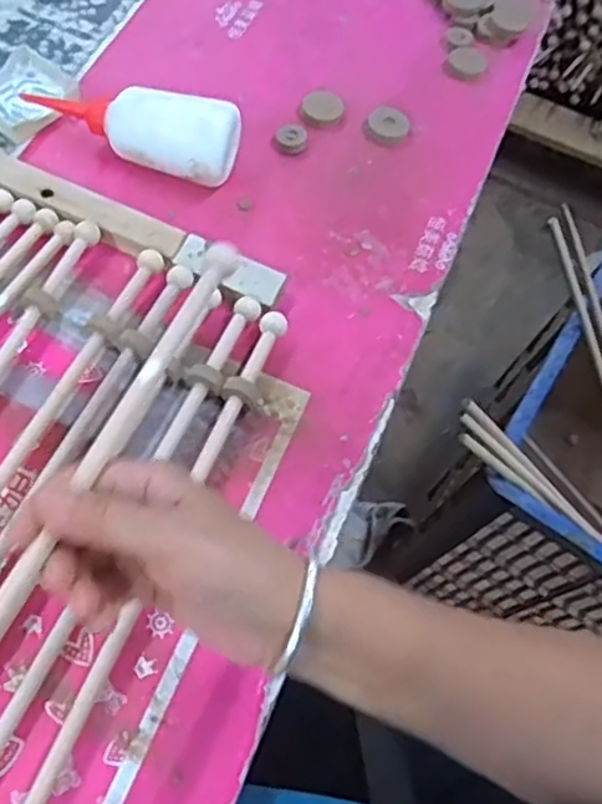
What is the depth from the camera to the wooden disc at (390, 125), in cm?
62.1
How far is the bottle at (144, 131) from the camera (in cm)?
57.2
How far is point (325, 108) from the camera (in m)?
0.618
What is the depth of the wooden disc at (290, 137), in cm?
61.0
